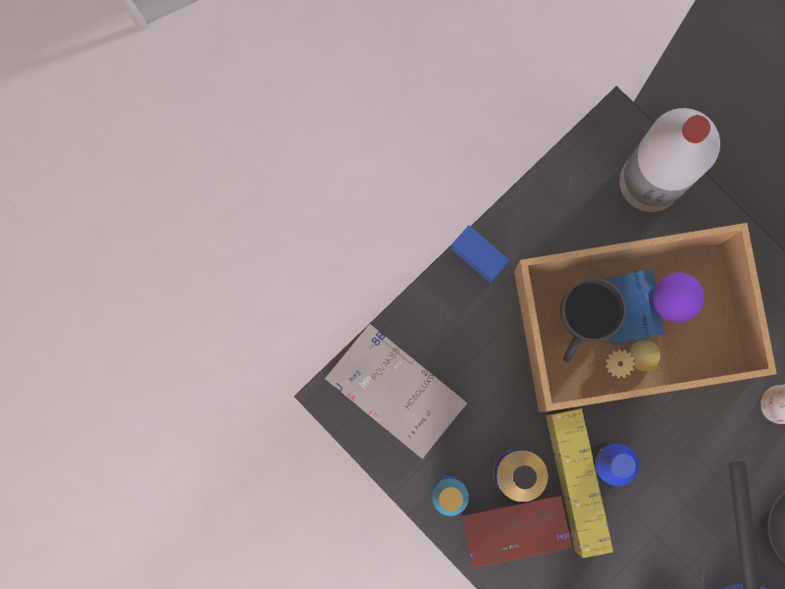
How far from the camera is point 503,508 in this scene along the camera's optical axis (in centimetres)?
163.0

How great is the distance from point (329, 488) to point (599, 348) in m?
0.815

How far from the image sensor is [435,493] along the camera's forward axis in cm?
159.5

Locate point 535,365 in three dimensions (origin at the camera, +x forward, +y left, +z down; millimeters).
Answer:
(1651, -191, 95)

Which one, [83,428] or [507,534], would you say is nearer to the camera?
[507,534]

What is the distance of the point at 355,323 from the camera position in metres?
2.392

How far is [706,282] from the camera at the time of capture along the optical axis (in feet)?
5.655

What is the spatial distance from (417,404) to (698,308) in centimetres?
39.6

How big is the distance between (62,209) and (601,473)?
4.312 ft

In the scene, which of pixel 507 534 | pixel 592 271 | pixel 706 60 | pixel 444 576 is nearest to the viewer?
pixel 507 534

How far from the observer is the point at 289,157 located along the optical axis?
2433mm

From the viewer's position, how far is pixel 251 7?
8.101 ft

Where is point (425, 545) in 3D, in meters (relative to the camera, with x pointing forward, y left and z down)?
(2.341, -0.062, 0.475)

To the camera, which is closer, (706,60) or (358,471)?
(706,60)

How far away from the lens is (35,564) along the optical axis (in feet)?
7.748

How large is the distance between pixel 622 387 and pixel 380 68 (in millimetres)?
995

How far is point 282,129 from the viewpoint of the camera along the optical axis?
244.0cm
